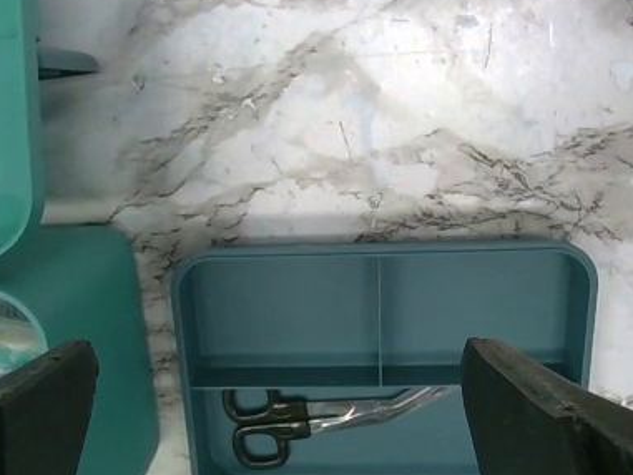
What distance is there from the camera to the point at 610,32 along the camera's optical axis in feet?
1.056

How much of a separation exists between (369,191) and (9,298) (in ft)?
0.605

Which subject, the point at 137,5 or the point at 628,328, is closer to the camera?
the point at 137,5

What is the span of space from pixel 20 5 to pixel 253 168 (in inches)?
5.52

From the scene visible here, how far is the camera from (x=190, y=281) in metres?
0.363

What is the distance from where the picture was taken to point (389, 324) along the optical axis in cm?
36.5

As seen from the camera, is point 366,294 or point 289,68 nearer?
point 289,68

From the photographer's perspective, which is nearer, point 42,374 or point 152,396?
point 42,374

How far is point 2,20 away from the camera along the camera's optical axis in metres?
0.260

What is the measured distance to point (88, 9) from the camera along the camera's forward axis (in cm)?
33.3

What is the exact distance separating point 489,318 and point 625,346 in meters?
0.078

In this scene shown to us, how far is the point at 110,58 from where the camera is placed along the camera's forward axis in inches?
13.33

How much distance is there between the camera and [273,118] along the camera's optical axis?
0.341m

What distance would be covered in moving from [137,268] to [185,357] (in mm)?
57

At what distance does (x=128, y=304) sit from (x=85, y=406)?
0.212 meters

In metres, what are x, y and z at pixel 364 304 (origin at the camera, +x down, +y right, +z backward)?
(0.038, 0.027, -0.363)

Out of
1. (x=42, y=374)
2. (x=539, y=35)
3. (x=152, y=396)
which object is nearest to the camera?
(x=42, y=374)

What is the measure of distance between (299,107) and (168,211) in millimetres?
91

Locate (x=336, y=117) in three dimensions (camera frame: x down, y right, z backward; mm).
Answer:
(-61, 10, -339)

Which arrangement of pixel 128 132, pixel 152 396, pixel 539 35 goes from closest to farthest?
pixel 539 35, pixel 128 132, pixel 152 396

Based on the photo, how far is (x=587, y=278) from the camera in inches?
13.06

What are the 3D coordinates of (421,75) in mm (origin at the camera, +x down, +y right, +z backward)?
(-81, 52, -332)

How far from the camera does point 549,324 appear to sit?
0.359m
